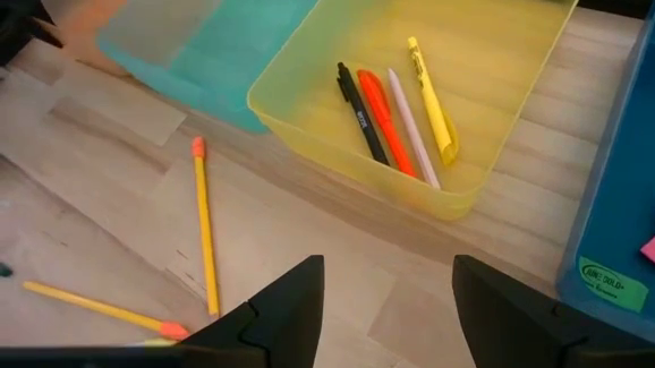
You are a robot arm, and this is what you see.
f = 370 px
Does dragging the yellow bin located at [453, 68] rightward take it away from the middle of the image?
yes
Where would the yellow bin located at [453, 68] land, top or bottom, once the image is given a quarter-turn clockwise?
bottom
